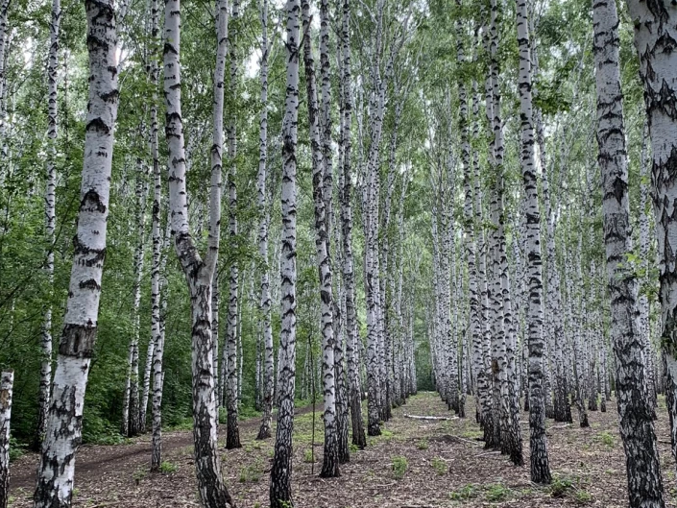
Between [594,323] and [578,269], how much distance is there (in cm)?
280

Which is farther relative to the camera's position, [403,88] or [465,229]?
[403,88]

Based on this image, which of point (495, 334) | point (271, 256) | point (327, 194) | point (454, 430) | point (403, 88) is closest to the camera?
point (495, 334)

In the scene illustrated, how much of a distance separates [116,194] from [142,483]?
1296cm

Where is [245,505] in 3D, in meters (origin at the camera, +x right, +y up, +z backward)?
(-1.39, -3.78, -8.27)

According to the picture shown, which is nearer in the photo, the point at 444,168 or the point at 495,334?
the point at 495,334

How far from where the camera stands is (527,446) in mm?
13331

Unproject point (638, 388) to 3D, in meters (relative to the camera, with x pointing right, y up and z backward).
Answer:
(3.29, -1.48, -5.75)

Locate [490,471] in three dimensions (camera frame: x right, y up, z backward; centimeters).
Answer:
(283, -406, -994)

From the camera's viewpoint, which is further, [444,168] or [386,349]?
[444,168]

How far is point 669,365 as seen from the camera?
11.0ft

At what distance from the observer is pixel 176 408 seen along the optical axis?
24.5 meters

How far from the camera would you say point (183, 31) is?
18825 millimetres

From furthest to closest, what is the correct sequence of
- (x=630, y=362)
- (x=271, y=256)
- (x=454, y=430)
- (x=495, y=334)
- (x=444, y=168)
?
(x=271, y=256) → (x=444, y=168) → (x=454, y=430) → (x=495, y=334) → (x=630, y=362)

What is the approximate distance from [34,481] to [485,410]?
9854mm

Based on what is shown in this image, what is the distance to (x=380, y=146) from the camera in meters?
22.7

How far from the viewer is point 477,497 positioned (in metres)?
8.08

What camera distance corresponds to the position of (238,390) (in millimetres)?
26561

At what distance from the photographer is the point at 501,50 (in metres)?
9.82

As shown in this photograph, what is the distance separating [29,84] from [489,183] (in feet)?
67.4

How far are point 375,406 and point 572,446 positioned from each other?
5.76 m

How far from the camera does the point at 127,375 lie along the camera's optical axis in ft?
56.4

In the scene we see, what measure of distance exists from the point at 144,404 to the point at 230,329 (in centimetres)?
701
